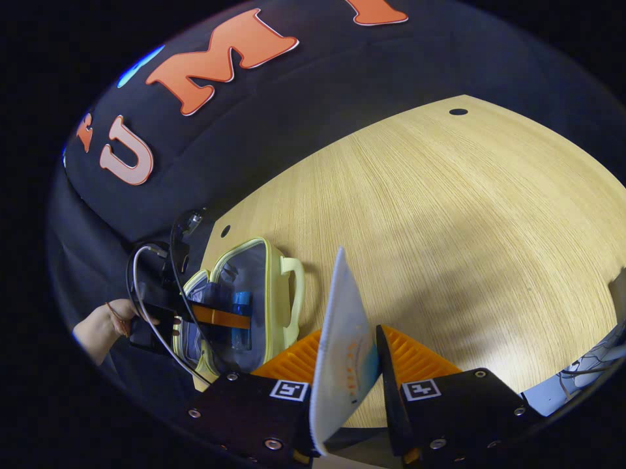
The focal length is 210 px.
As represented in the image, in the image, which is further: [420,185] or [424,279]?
[420,185]

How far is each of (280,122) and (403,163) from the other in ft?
1.181

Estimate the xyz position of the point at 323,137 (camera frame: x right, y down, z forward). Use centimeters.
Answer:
(1.9, -33.2, 57.3)

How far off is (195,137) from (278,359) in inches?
25.14

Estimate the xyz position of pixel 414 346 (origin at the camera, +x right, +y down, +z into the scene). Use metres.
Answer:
(0.057, 0.076, 0.097)

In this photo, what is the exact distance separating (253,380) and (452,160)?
1.484 ft

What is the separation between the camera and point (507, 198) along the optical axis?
0.213m

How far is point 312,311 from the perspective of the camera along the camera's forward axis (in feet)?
1.055

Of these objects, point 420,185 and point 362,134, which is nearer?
point 420,185

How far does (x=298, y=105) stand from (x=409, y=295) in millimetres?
562

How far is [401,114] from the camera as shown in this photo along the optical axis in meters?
0.502

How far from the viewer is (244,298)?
1.225 feet

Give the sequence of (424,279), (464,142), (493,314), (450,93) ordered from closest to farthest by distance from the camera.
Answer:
1. (493,314)
2. (424,279)
3. (464,142)
4. (450,93)

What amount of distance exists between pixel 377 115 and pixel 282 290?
0.587 m

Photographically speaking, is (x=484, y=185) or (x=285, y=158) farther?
(x=285, y=158)

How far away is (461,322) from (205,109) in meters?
0.728

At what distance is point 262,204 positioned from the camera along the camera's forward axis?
0.630m

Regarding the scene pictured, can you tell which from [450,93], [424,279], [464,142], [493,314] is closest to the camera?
[493,314]

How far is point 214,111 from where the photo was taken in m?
0.425

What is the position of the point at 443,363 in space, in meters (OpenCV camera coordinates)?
(0.063, 0.076, 0.071)

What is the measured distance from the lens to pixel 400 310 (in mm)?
238

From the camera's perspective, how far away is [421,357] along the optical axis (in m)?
0.083

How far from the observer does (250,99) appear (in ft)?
1.385
